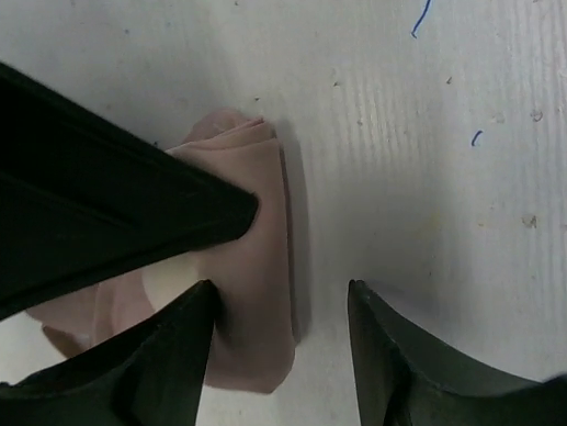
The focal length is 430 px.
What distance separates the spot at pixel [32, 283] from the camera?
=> I'd estimate 117 millimeters.
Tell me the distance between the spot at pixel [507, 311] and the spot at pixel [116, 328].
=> I'd say 161 millimeters.
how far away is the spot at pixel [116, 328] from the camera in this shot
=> The depth is 195 millimeters.
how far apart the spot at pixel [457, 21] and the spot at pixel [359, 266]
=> They're about 86 millimeters apart.
